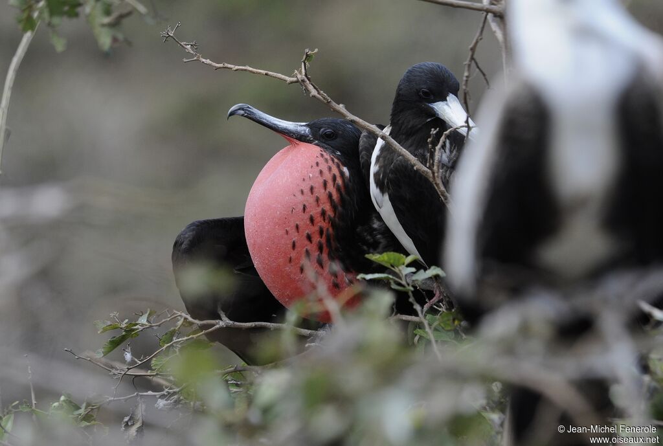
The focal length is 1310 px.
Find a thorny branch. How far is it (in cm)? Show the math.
Position in the image: (318, 95)
Edges: (167, 28), (449, 197)
Apparent span = sqrt((449 - 167)**2 + (197 - 28)**2) = 329 px
True span ~ 40.0 cm
Depth = focal length * true span / apparent span = 1310 * 40.0 / 329 = 159.3 cm
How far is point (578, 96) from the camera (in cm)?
139.8
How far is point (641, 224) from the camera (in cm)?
143.1
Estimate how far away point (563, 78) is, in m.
1.40
